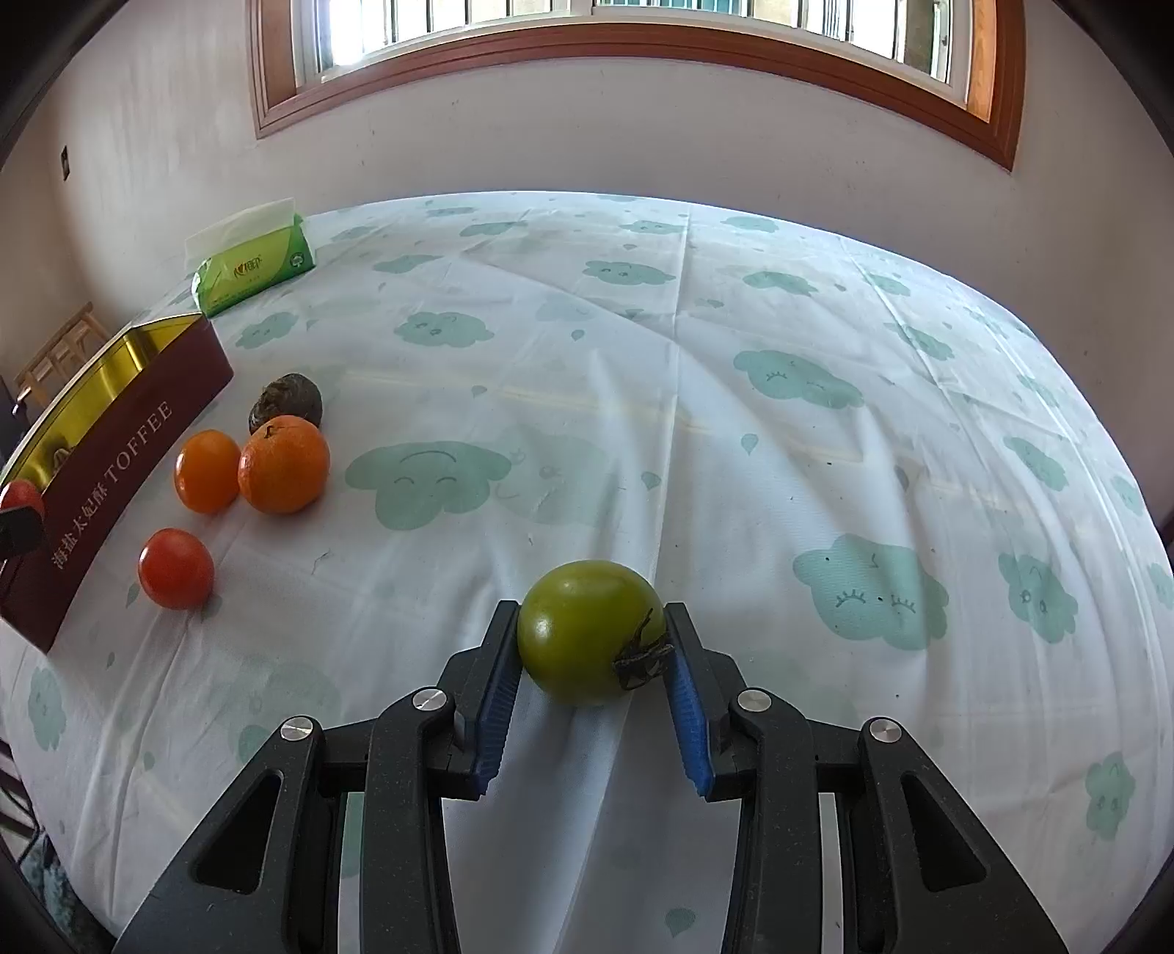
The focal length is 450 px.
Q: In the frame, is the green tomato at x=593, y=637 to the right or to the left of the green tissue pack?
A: right
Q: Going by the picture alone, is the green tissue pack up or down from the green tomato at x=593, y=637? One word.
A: up
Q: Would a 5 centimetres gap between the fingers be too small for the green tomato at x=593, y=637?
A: no
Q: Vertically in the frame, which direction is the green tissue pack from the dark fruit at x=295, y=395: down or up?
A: up
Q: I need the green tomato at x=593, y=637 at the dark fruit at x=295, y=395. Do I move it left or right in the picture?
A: left
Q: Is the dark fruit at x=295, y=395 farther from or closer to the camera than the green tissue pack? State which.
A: closer
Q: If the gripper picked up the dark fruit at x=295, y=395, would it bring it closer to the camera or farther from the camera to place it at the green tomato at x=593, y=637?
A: closer
